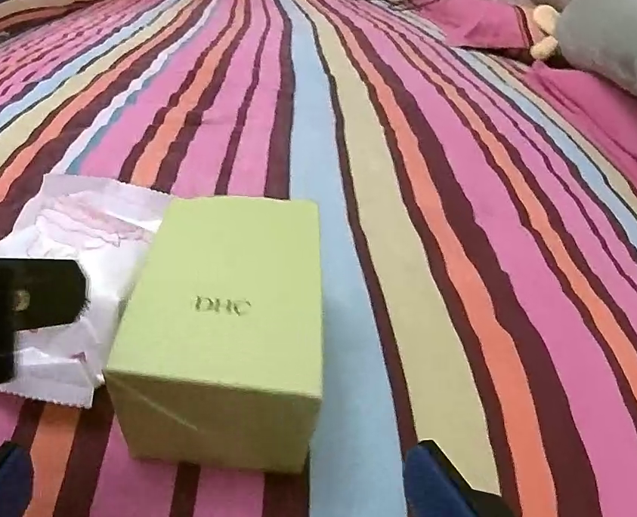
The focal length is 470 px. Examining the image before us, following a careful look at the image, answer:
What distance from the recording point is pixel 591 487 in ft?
0.47

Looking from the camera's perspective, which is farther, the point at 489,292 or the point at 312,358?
the point at 489,292

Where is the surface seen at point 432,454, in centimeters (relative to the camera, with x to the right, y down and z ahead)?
(2.9, 4.5, 10.0)

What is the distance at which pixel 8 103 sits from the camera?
0.37m

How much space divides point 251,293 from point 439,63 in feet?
1.86

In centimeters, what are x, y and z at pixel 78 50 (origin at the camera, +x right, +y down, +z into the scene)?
(-30.9, -30.0, 52.9)

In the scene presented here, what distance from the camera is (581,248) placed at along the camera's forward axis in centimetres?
27.2

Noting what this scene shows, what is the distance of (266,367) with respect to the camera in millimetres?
112

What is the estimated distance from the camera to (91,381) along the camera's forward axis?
0.14m

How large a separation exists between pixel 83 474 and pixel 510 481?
0.15 m

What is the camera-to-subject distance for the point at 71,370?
0.449 feet

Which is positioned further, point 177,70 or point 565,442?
point 177,70

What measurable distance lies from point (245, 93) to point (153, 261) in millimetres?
293

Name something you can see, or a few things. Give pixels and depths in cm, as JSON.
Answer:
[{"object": "wrapper", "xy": [91, 229], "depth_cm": 17.0}, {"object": "green carton", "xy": [224, 343], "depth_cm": 11.5}]

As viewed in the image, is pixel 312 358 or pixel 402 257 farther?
pixel 402 257

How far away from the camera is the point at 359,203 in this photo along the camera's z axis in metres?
0.26

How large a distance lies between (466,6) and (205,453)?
94.2 cm

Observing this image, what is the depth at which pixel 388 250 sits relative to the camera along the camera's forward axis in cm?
23.3
